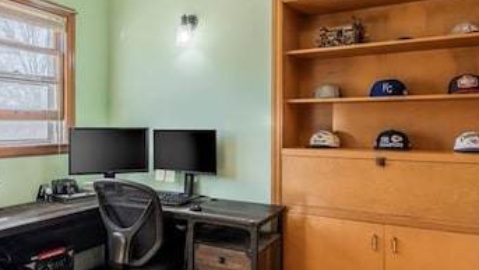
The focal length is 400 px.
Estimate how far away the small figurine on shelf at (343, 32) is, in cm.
256.8
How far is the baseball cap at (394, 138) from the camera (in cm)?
240.4
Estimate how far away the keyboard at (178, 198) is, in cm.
272.1
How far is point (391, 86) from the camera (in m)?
2.398
